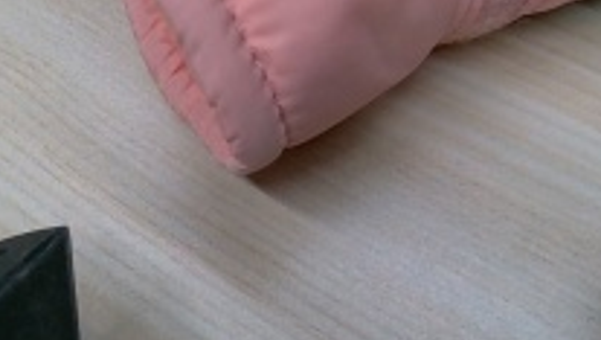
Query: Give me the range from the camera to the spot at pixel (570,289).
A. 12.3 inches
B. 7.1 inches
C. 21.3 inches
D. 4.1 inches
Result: D
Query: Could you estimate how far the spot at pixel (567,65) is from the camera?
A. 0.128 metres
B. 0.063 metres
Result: A
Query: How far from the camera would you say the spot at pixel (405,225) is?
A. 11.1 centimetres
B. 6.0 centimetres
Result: A
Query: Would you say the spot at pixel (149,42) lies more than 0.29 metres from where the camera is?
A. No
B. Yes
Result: A
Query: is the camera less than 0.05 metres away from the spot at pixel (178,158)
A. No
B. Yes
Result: A
